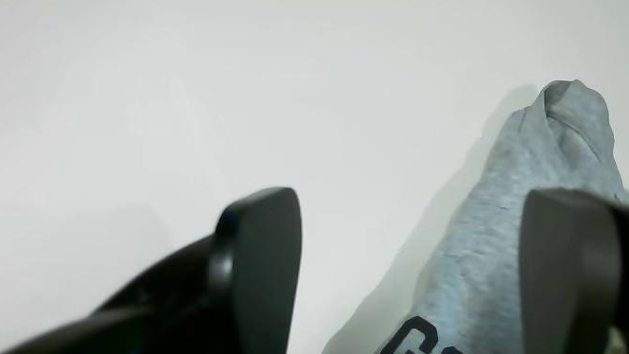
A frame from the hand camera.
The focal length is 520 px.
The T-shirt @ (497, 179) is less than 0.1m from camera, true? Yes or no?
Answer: No
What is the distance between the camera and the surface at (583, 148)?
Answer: 0.247m
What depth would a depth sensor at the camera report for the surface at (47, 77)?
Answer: 0.236m
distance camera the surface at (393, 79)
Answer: 0.279m
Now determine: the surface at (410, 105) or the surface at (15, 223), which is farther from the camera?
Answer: The surface at (410, 105)
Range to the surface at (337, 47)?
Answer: 0.273m
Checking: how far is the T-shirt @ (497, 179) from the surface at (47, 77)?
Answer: 0.199m
